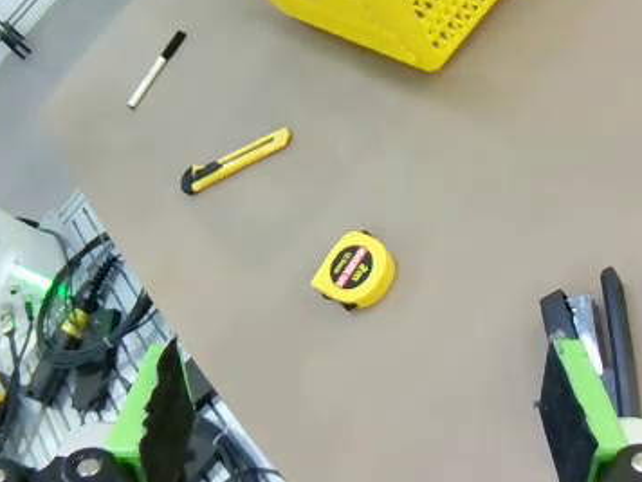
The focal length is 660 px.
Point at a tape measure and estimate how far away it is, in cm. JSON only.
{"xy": [359, 269], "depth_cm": 51.7}
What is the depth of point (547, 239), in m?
0.47
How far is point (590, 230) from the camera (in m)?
0.46
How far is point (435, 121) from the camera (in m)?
0.59
